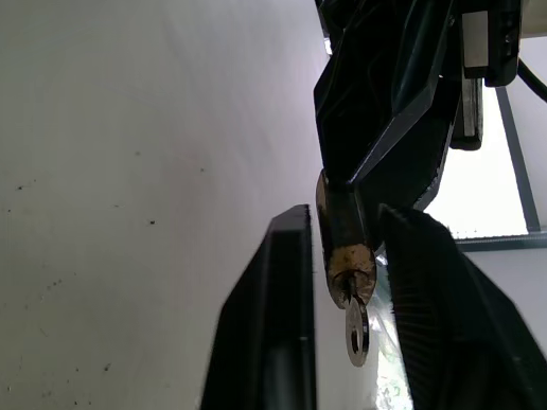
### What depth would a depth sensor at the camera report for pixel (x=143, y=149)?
Approximately 200 millimetres.

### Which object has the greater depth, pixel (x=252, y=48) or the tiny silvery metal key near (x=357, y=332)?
Pixel (x=252, y=48).

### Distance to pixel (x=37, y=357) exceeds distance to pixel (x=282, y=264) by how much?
Approximately 62 millimetres.

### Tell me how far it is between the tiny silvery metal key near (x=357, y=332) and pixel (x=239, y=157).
Approximately 228 millimetres.

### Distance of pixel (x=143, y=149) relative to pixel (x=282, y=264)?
Approximately 146 millimetres.

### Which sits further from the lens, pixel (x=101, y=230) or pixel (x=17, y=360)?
Pixel (x=101, y=230).

